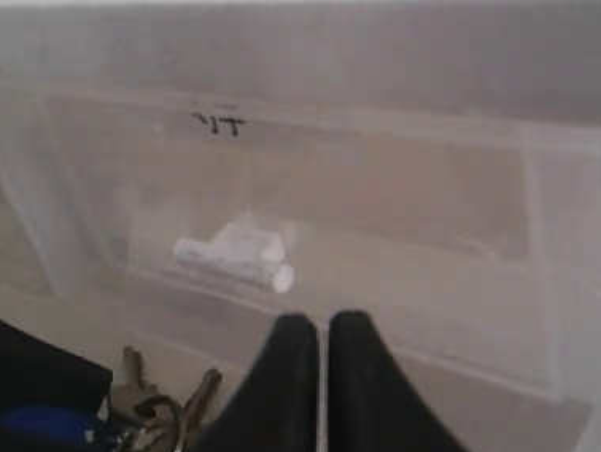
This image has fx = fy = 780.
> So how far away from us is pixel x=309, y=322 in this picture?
113 mm.
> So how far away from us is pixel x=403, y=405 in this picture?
90 mm.
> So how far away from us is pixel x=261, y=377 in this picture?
96 mm.
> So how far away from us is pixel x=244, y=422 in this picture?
86 mm.
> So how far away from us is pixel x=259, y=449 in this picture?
81 mm.
